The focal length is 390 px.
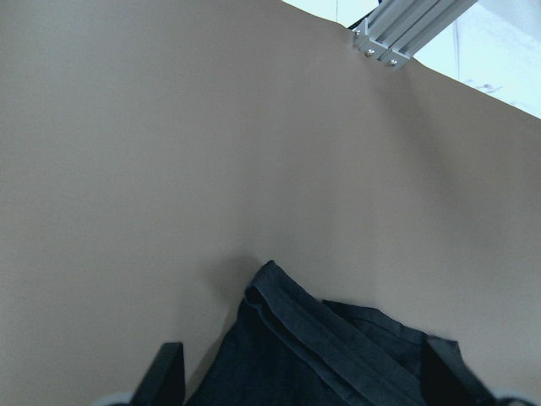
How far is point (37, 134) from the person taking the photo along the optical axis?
0.266 metres

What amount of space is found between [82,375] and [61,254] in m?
0.075

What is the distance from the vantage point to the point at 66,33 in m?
0.299

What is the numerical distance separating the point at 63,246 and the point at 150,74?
15.3cm

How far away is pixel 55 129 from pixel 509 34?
774mm

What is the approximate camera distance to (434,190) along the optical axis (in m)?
0.425

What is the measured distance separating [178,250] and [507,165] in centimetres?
43.6

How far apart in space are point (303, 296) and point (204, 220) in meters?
0.099

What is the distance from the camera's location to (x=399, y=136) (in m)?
0.427

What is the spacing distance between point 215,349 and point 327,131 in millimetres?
224

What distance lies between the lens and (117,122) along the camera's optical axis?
11.56 inches

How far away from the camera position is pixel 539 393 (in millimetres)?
399

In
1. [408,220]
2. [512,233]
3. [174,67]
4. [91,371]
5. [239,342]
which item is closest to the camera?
[91,371]

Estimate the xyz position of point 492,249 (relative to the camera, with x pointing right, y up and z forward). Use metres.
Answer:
(0.248, -0.049, 0.440)

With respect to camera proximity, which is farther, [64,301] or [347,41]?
[347,41]

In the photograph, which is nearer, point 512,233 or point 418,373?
point 418,373

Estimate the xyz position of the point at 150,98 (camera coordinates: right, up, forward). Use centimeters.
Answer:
(-9.5, 8.4, 31.2)

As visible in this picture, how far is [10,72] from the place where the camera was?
0.272 m

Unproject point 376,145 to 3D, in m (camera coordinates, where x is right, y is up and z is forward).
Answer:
(0.109, 0.062, 0.406)

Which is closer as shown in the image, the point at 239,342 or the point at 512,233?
the point at 239,342

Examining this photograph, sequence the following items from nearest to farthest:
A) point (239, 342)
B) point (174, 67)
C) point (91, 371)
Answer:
point (91, 371) < point (239, 342) < point (174, 67)

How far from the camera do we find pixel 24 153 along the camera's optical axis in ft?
0.847

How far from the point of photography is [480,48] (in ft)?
2.122
